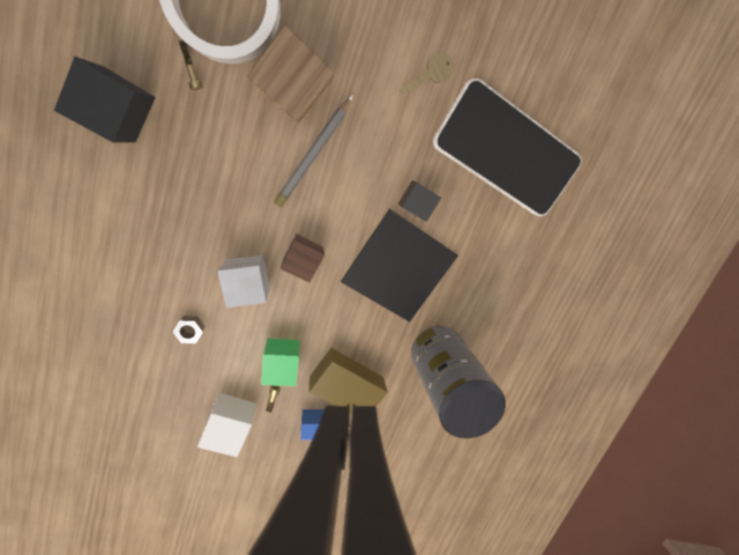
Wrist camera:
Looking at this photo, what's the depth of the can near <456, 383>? 36.6 cm
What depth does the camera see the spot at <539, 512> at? 60.5 cm
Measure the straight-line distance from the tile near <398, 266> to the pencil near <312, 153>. 15.0 cm
